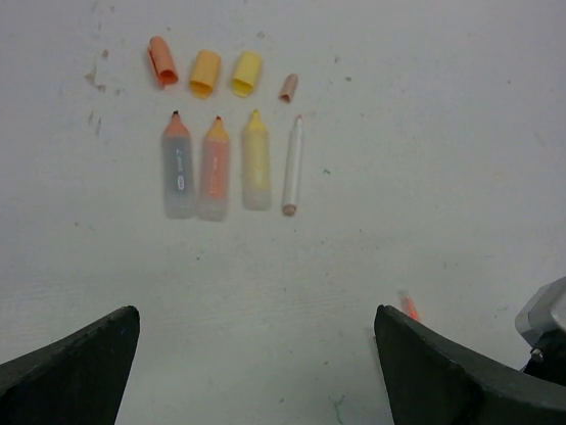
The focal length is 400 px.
Question: If a hook dragged the orange cap near (x=166, y=71) horizontally until it lined up with the picture's centre, would it move left or right?
Answer: right

Question: Going left to right through the image, is the white pen near (x=294, y=155) the first of the white pen near (x=294, y=155) and the orange cap near (x=166, y=71) you would count?
Answer: no

Question: Does a band rising from the image's bottom edge touch the white pen near (x=294, y=155) before it touches the orange cap near (x=166, y=71)?
Answer: yes

